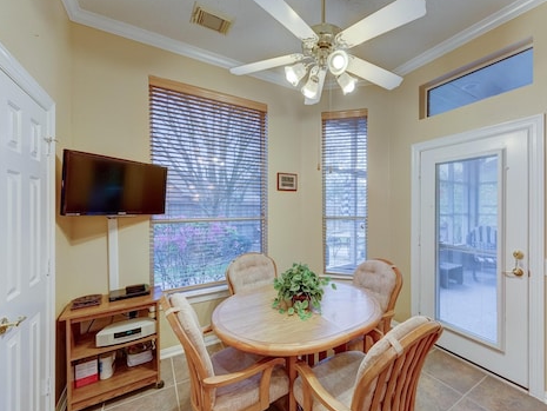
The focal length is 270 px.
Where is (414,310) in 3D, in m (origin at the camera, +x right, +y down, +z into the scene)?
(1.58, 1.16, 2.72)

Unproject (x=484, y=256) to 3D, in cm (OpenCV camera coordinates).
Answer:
(189, 45, 212)

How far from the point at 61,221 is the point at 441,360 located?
3.39 meters

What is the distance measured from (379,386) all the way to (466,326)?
192cm

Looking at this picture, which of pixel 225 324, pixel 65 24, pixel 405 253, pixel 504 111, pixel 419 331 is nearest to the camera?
pixel 419 331

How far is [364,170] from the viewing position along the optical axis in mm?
3176

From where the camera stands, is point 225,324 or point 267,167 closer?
point 225,324

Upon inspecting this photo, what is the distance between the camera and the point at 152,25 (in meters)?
2.59

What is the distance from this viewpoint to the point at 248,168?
3.17 metres

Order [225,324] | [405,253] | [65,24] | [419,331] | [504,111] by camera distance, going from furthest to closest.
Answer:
[405,253], [65,24], [504,111], [225,324], [419,331]

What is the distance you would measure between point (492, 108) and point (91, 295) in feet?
12.0

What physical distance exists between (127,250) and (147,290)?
421 millimetres

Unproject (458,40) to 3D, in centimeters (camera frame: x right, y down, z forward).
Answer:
(173, -153, 230)

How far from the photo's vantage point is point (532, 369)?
1.73m

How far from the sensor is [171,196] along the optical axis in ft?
9.28

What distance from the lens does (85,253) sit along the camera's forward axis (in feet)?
7.97

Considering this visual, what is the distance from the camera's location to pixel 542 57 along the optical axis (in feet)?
5.72

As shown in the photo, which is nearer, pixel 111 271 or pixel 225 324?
pixel 225 324

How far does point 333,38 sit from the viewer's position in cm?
159

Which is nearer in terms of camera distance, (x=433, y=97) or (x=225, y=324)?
(x=225, y=324)

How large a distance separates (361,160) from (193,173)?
1.92 m

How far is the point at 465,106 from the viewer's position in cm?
224

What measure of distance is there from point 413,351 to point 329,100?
2991 millimetres
